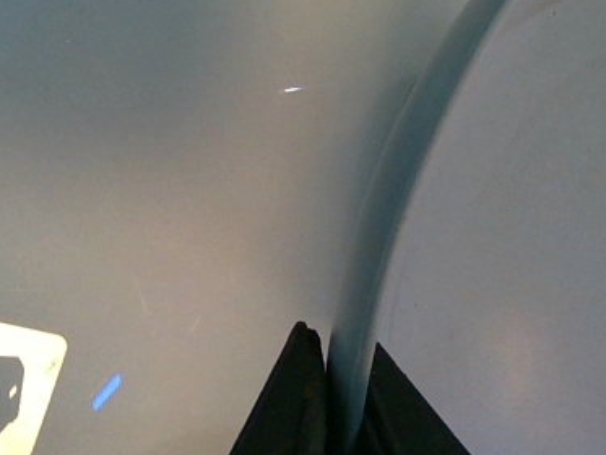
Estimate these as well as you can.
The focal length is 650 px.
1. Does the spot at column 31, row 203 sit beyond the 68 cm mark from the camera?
no
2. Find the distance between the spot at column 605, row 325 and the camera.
approximately 15.7 cm
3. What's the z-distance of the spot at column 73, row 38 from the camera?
approximately 35.2 cm
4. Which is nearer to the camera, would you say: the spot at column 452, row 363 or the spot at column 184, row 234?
the spot at column 452, row 363
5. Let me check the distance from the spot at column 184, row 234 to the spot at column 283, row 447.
approximately 33.5 cm
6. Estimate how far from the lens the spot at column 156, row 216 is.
approximately 38.9 cm
